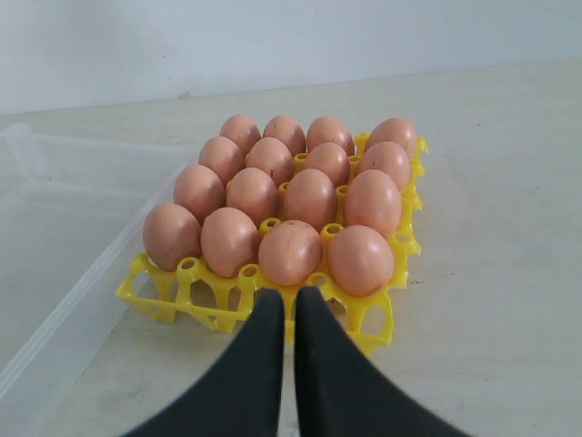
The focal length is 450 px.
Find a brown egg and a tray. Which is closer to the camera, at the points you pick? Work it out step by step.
Brown egg: at (360, 257), depth ≈ 27.5 cm
Tray: at (77, 198), depth ≈ 48.3 cm
Comparison: 27.5 < 48.3
Answer: brown egg
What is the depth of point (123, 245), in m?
0.32
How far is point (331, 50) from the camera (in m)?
0.63
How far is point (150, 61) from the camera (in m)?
0.65
